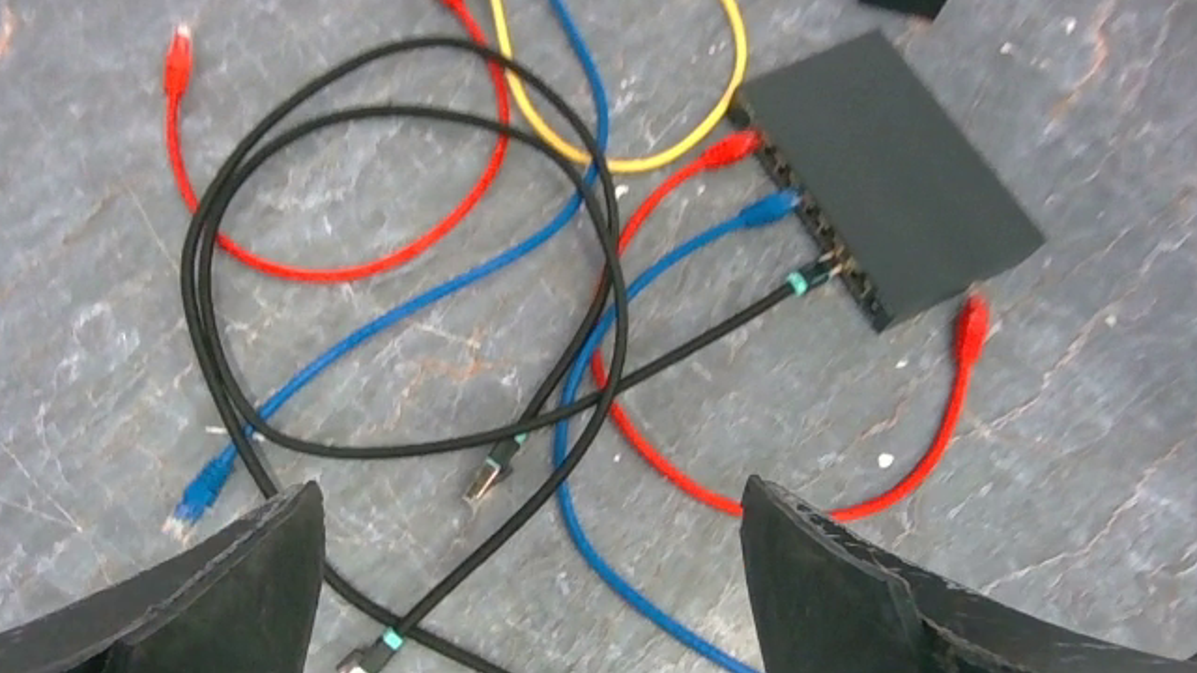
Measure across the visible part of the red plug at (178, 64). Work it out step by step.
Actual size ≈ 4.2 cm
Opposite edges: (178, 27), (178, 96)
Size in pixels = 96 - 27 = 69 px
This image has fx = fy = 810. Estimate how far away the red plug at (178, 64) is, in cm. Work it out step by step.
Depth = focal length × actual size / size in pixels = 810 × 4.2 / 69 = 49.3 cm
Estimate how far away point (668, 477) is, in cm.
40.1
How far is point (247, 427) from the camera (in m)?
0.400
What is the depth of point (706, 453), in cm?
40.9
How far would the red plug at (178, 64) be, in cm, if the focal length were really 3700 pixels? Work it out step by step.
Depth = focal length × actual size / size in pixels = 3700 × 4.2 / 69 = 225.2 cm
